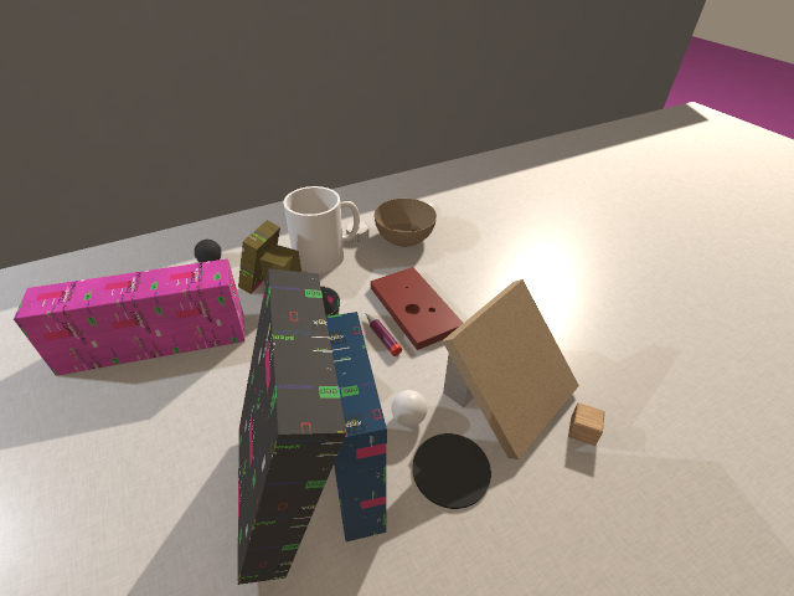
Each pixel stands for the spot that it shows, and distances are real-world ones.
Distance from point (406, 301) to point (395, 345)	3.6 inches
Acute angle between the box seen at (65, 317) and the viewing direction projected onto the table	74 deg
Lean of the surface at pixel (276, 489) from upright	0 deg
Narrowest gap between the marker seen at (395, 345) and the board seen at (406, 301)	0.8 inches
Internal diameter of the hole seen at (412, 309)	0.9 inches
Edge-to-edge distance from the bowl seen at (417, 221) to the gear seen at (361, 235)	0.6 inches
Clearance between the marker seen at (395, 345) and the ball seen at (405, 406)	3.0 inches
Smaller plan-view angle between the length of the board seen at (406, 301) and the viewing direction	29 deg
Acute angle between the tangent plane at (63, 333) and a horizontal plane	90 deg
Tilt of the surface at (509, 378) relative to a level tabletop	46 deg
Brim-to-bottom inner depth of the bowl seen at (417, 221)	1.7 inches
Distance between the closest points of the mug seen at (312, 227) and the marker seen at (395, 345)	4.9 inches
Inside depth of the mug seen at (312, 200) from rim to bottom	4.2 inches
